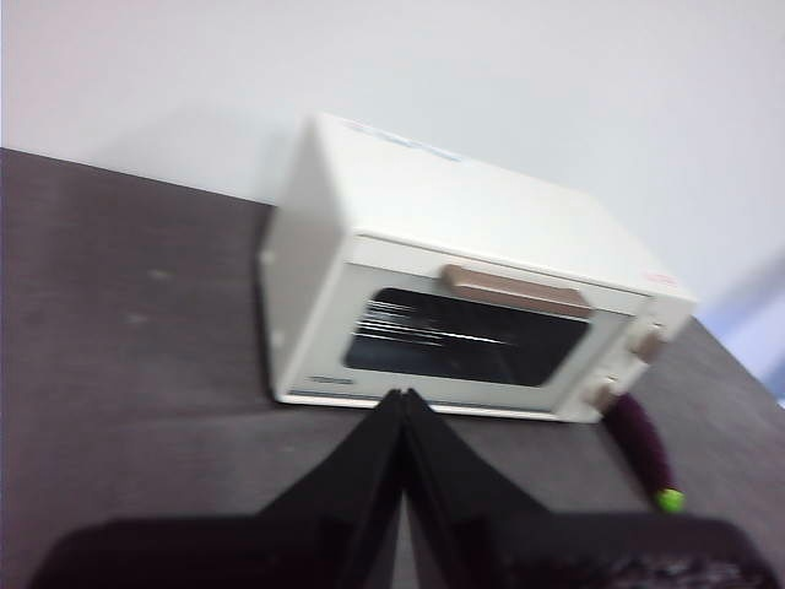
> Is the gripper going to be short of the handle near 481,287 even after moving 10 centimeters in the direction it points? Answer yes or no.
Yes
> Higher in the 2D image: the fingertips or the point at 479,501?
The fingertips
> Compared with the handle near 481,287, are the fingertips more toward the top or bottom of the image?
Bottom
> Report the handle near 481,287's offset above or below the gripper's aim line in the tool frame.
6.5 centimeters down
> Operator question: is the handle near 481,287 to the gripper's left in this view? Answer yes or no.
No
